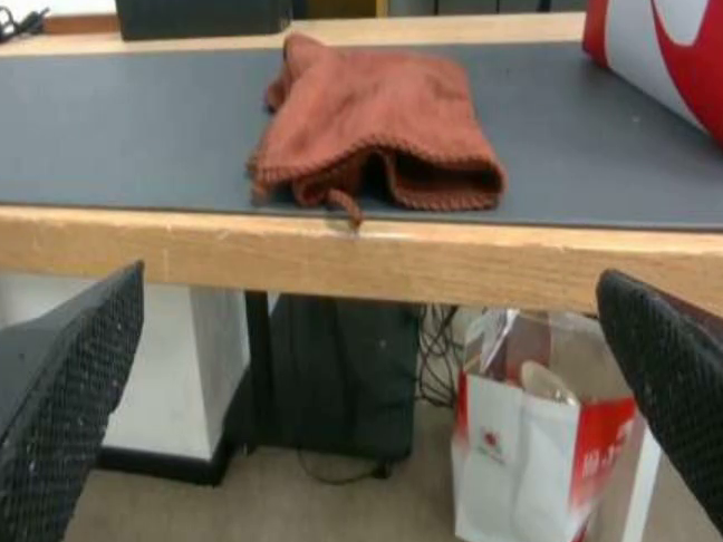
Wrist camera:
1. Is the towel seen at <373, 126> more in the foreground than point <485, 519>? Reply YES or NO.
YES
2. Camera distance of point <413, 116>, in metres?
0.249
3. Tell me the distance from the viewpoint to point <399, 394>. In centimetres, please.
127.8
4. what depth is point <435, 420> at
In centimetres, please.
127.6
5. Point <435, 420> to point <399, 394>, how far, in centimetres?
9.4
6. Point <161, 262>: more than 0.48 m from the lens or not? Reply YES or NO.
NO
